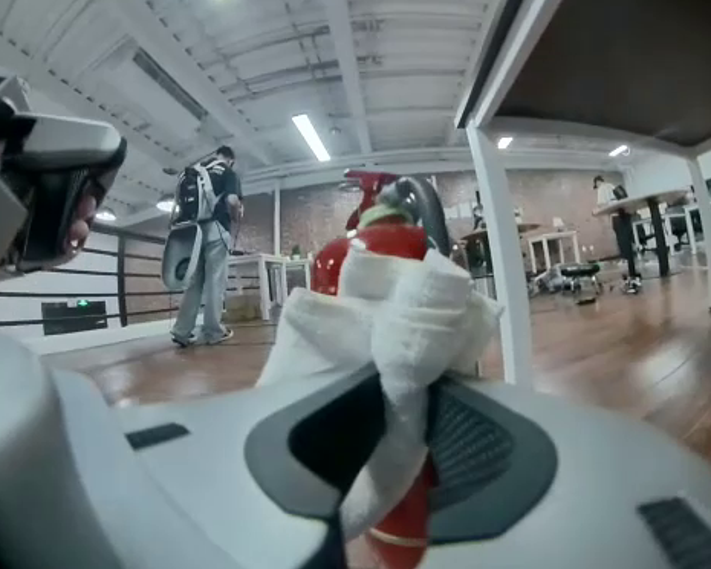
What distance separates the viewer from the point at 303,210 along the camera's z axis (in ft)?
14.89

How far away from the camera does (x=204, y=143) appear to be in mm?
3487

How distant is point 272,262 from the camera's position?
3059 mm

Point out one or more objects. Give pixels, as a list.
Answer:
- backpack (194,196)
- extinguisher (334,262)
- cloth (379,320)

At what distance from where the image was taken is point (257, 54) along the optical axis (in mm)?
1880

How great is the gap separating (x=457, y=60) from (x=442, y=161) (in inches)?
85.47

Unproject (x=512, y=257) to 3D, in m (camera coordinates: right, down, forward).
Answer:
(0.299, -0.045, 0.373)

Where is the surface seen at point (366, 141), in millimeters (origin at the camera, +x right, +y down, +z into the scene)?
(95, -2344, 3378)

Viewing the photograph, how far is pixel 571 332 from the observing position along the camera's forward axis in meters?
0.76

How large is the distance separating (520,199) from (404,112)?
2.93m

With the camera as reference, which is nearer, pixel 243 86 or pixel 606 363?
pixel 606 363

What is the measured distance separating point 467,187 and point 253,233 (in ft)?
14.72

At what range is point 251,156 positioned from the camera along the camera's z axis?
4.08 meters

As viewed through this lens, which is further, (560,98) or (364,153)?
(364,153)

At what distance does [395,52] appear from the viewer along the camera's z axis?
188.9 cm

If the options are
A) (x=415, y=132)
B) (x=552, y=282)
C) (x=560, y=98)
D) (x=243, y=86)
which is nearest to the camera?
(x=560, y=98)

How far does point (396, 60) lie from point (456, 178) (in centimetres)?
258.8

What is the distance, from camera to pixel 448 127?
10.723 feet
